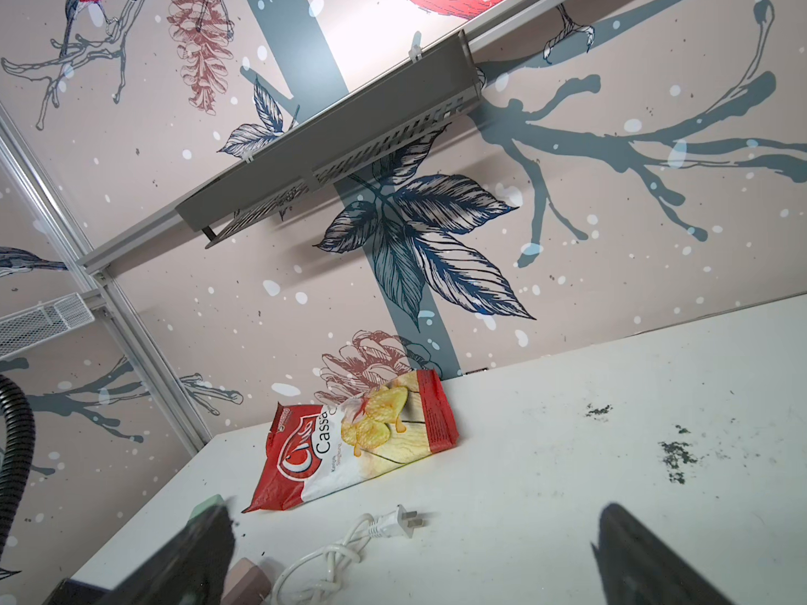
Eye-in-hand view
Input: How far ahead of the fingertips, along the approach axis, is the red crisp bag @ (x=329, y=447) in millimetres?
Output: 312 millimeters.
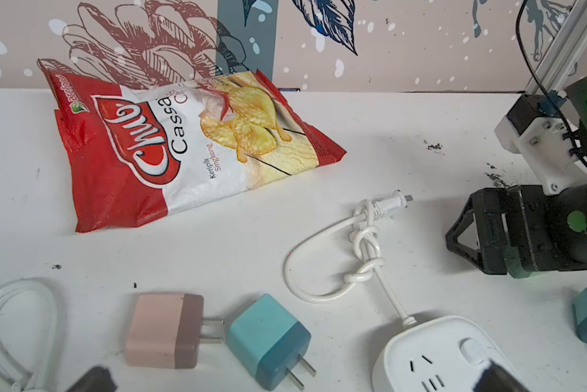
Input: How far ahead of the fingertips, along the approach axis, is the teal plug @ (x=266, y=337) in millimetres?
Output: 125 millimeters.
